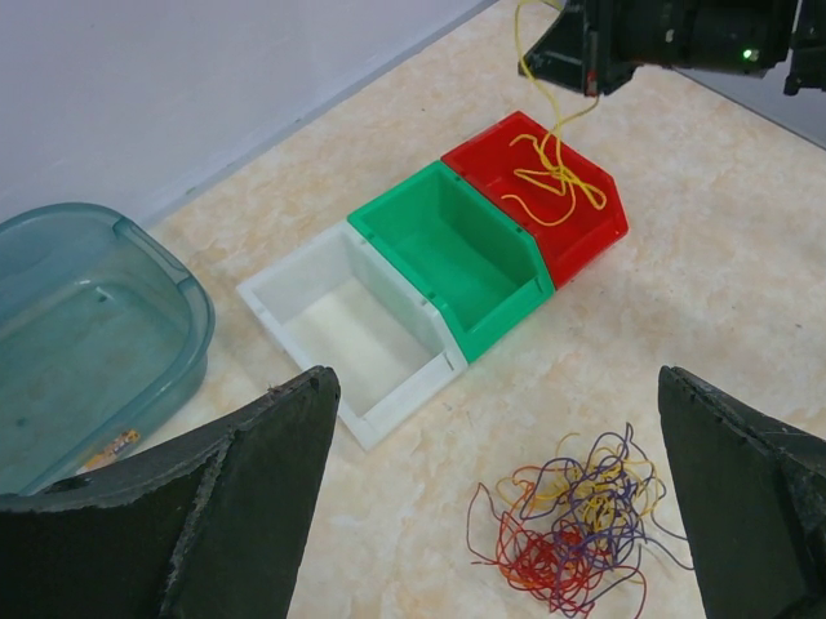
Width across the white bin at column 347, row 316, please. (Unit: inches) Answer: My estimate is 4.6 inches.
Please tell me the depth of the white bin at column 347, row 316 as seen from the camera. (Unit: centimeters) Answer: The camera is 57.3 centimeters from the white bin at column 347, row 316.
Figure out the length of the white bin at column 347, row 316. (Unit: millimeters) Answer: I'd guess 183 millimeters.
